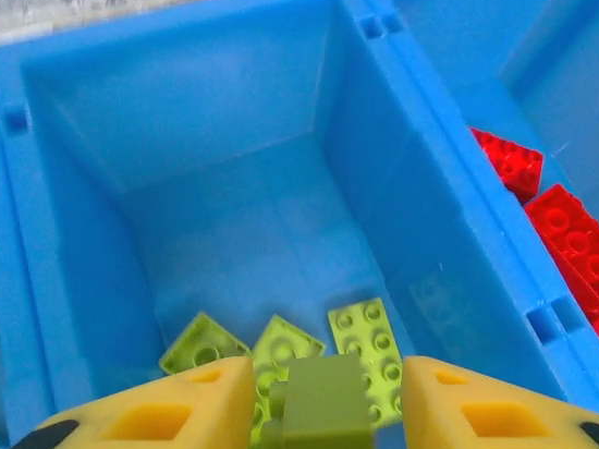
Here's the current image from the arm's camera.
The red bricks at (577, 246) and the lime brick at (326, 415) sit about 0.205 m from each other.
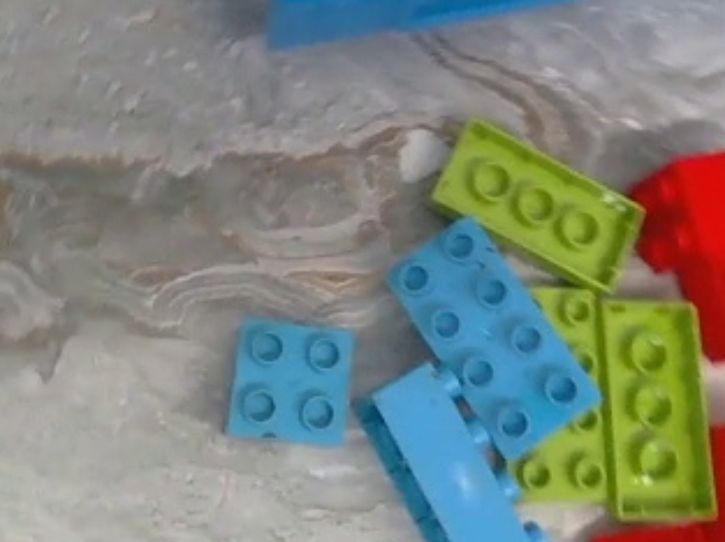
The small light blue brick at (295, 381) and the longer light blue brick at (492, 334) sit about 0.056 m from each other.
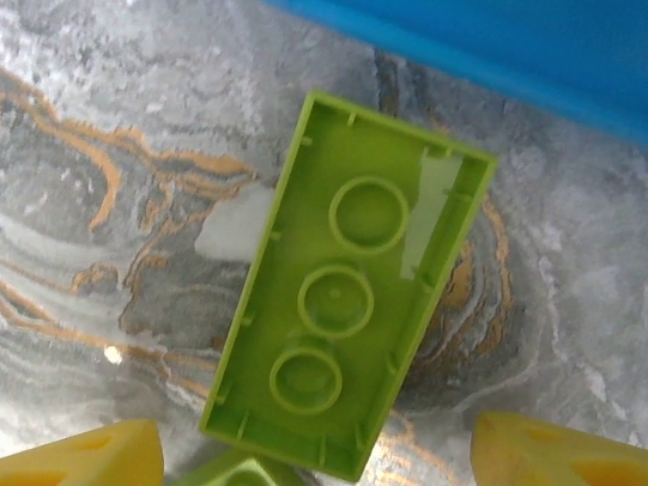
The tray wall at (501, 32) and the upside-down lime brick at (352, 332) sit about 0.052 m from each other.
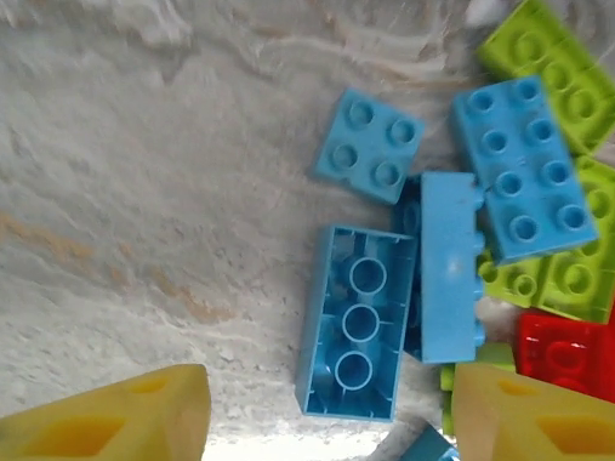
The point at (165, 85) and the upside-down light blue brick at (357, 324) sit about 0.110 m from each other.
